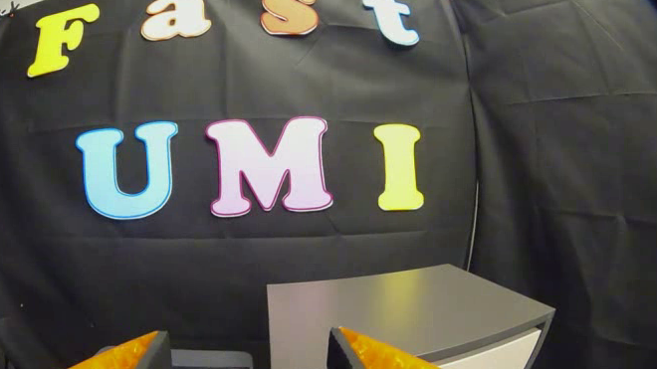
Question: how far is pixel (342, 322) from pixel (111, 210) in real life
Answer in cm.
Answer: 76.2cm

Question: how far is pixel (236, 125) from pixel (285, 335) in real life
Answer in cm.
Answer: 71.4cm

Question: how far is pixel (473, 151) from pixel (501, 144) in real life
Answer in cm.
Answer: 12.2cm

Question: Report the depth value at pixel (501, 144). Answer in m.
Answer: 0.948m

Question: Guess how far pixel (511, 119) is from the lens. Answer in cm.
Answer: 89.9cm

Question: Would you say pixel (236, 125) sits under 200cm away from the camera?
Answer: Yes

